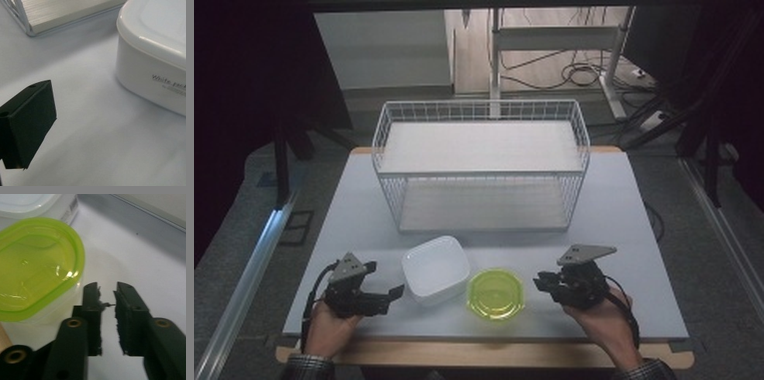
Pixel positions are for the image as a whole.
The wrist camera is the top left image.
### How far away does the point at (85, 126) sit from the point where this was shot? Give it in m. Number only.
0.136

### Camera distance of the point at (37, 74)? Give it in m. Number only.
0.165

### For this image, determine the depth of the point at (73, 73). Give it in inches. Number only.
6.5

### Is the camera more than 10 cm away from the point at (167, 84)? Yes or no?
yes

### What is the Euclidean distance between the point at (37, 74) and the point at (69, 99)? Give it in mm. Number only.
42

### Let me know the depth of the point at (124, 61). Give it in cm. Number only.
13.0

